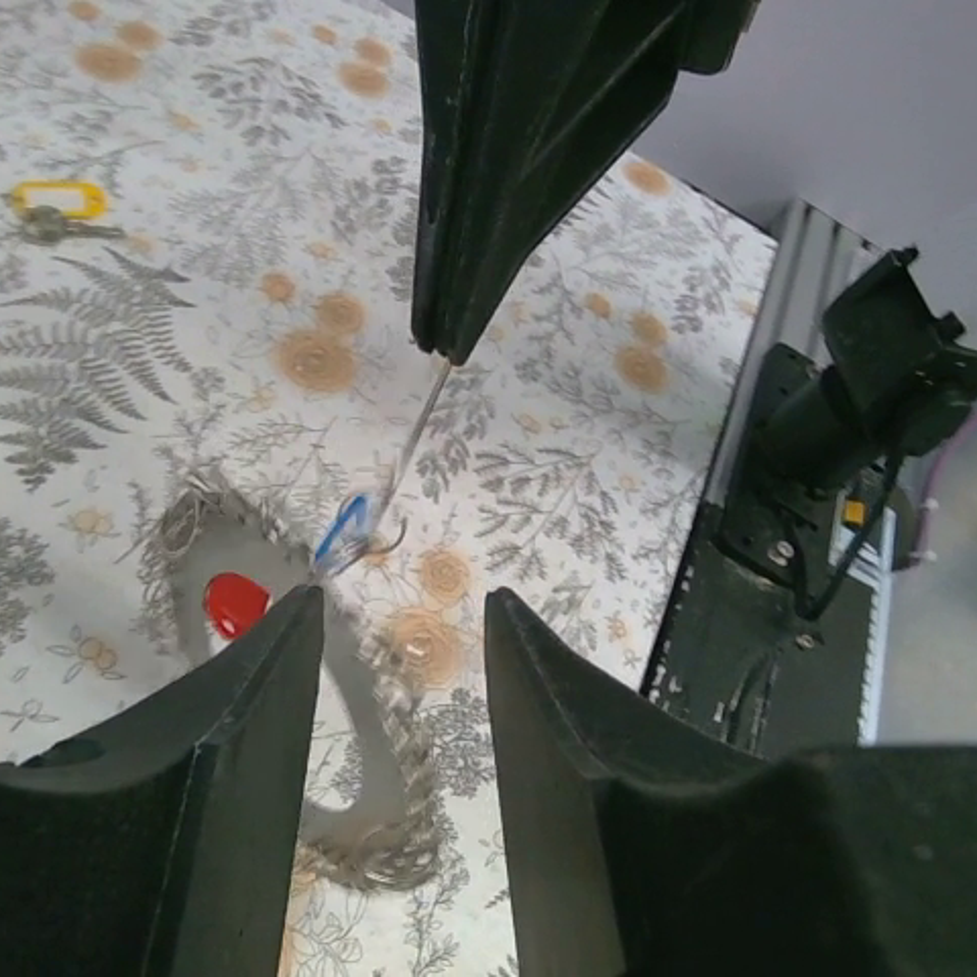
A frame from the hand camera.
For someone facing the lens head-on, which arm, right or left, could reach the silver key near column 43, row 224 without crossing their body?
right
If this photo were flipped left-to-right, on which side would the silver key near column 43, row 224 appear, right or left?
right
